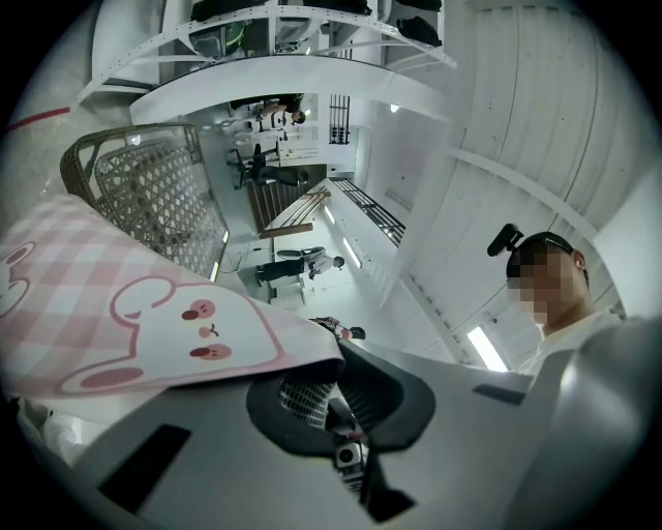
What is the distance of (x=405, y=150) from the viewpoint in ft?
15.15

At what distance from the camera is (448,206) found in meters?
1.47

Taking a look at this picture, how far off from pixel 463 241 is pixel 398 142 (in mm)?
5470

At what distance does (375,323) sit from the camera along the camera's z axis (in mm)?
3230

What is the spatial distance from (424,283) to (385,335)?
5.124ft

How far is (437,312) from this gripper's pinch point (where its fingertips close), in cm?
254.7

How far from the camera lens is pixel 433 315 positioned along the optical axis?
2.02 meters

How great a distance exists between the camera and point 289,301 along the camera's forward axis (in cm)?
343.7

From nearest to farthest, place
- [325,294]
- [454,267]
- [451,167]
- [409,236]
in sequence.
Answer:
[451,167], [454,267], [409,236], [325,294]

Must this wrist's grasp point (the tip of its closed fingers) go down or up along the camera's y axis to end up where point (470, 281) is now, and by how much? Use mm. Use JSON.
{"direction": "down", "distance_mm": 146}

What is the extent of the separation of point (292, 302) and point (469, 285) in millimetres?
3235

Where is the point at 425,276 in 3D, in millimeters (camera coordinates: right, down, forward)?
(1377, 192, 2081)

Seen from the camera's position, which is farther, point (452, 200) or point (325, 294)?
point (325, 294)

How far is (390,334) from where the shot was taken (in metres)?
3.05

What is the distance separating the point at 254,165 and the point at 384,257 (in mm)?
2787

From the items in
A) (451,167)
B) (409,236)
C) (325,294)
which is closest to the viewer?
(451,167)

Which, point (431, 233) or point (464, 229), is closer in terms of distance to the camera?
point (464, 229)

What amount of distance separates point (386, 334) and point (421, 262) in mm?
1821

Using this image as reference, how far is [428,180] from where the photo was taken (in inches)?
60.20

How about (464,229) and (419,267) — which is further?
(419,267)

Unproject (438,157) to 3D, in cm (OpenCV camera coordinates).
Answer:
(114.6, -114.0, 129.8)

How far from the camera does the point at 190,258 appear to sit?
0.49 meters

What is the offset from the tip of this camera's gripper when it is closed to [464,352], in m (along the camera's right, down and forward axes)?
(1.820, 1.163, 1.472)

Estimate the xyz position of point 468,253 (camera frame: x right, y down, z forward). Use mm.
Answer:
(1515, -118, 1410)

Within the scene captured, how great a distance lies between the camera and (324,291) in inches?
145.99

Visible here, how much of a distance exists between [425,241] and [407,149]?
4847mm
